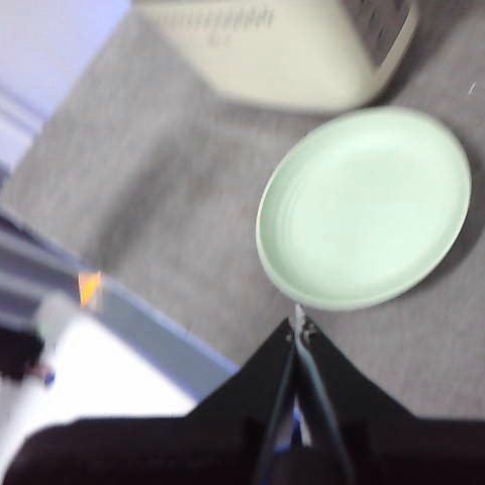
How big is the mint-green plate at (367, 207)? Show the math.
Real size: about 19.9 cm
Edge pixels: (280, 291), (445, 126)
Size in the image = sqrt((445 - 280)^2 + (291 - 126)^2) = 233 px
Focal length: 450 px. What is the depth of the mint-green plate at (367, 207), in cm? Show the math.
Depth = focal length * real size / size in the image = 450 * 19.9 / 233 = 38.4 cm
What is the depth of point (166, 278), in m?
0.509
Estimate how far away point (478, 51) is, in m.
0.435
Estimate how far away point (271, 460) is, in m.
0.075
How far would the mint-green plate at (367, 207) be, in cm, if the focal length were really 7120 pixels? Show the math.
Depth = focal length * real size / size in the image = 7120 * 19.9 / 233 = 608.1 cm
